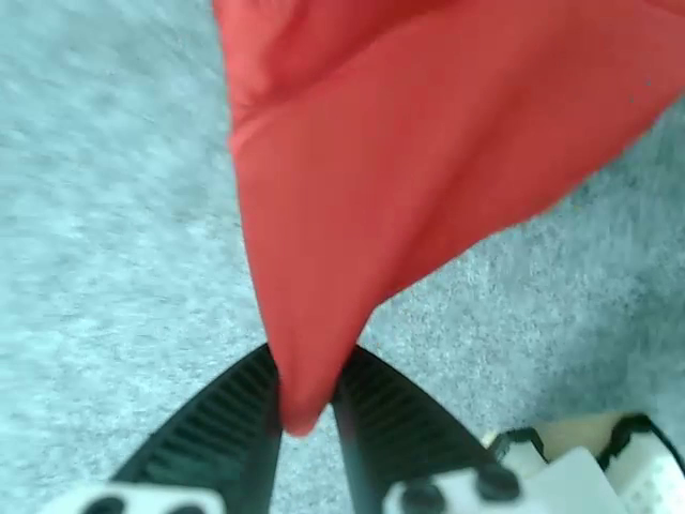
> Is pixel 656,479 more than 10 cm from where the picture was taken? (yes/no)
Yes.
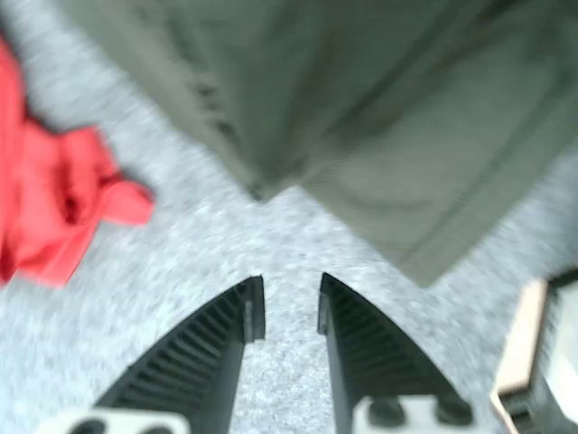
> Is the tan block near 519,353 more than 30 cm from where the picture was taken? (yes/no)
No.
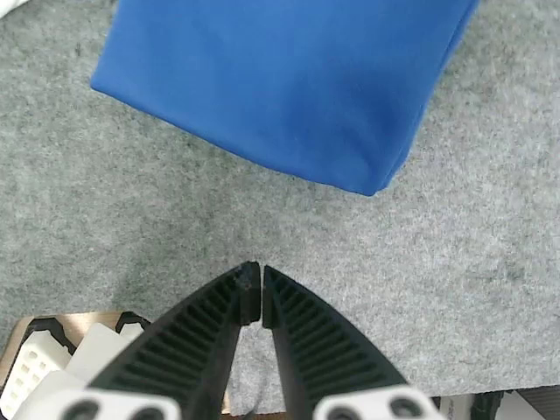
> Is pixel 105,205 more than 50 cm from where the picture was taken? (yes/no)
No.
